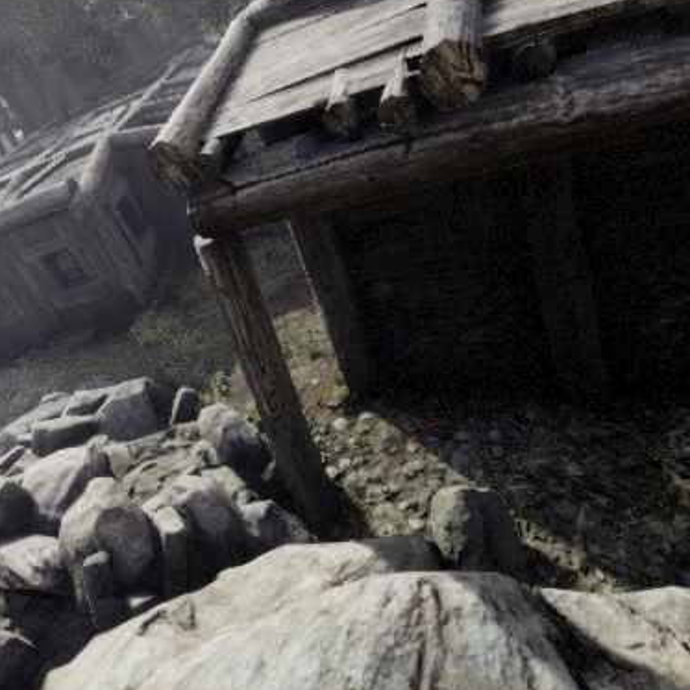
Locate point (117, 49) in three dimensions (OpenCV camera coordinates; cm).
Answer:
(-1411, -1842, 3319)

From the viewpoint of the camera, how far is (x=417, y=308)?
7425 mm

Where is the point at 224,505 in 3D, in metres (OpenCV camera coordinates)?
(-1.30, 1.65, 6.36)

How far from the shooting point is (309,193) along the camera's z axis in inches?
166

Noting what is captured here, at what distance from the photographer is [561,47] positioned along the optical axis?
517cm

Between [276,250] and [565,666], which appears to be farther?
[276,250]

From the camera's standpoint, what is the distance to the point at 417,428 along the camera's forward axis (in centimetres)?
754

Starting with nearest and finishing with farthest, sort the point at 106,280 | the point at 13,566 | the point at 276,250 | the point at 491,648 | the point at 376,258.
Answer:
the point at 491,648
the point at 13,566
the point at 376,258
the point at 106,280
the point at 276,250

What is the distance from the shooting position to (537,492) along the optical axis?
6.56 m

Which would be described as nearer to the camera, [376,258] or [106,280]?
[376,258]

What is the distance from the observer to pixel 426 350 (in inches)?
307

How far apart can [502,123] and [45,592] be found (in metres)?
5.95

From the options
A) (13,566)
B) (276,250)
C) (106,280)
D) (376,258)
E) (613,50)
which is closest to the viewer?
(613,50)

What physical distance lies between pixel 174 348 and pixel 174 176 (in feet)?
21.4

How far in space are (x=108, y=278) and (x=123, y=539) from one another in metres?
6.93

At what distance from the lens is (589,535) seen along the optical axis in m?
6.11

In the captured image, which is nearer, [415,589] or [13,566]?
[415,589]

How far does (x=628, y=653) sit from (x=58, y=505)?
17.9 ft

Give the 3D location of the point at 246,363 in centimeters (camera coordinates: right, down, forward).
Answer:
(-94, 15, 552)

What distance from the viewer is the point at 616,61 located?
3433 mm

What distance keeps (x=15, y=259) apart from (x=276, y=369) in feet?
27.7

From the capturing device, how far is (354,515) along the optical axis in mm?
6833

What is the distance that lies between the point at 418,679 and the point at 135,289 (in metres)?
9.60
